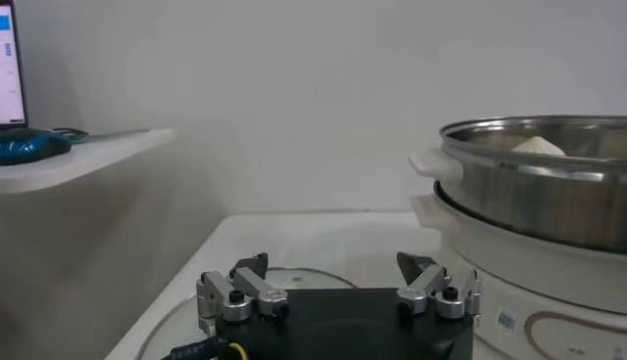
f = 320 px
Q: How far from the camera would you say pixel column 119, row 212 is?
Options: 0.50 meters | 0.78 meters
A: 0.78 meters
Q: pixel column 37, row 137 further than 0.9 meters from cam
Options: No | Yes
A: No
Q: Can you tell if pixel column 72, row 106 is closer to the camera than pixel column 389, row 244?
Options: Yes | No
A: No
